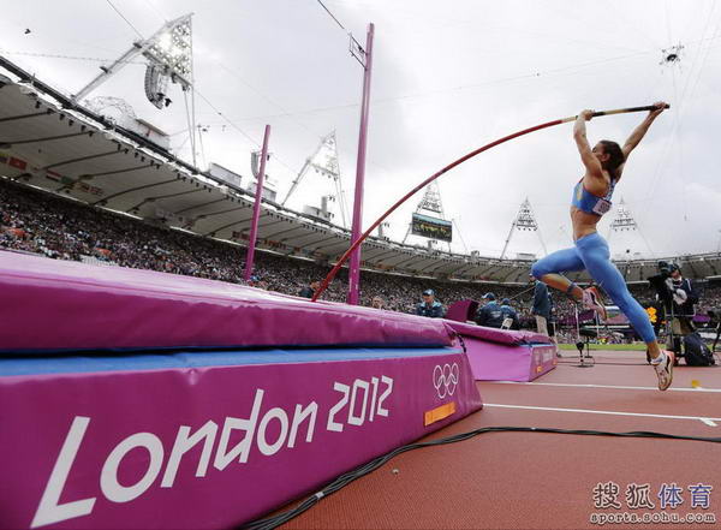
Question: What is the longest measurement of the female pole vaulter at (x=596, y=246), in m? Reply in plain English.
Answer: Roughly 1.91 meters.

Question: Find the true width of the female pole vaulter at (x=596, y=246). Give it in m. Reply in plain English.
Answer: 0.49 meters, roughly.

